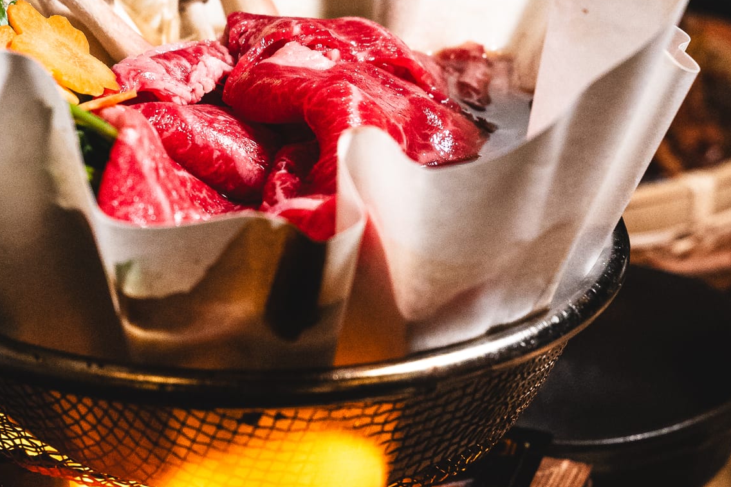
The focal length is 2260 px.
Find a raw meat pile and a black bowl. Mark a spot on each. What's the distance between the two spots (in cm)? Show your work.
Raw meat pile: at (282, 117), depth ≈ 51.5 cm
Black bowl: at (650, 415), depth ≈ 66.0 cm
Offset across the image ≈ 13.3 cm
Depth offset = 66.0 − 51.5 = 14.5 cm
Straight-line distance = √(offset across the image² + depth offset²) = √(13.3² + 14.5²) = 19.7 cm
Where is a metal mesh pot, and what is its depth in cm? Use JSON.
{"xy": [227, 408], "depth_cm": 46.6}
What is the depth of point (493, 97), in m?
0.56
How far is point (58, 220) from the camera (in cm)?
45.9
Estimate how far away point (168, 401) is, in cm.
46.4
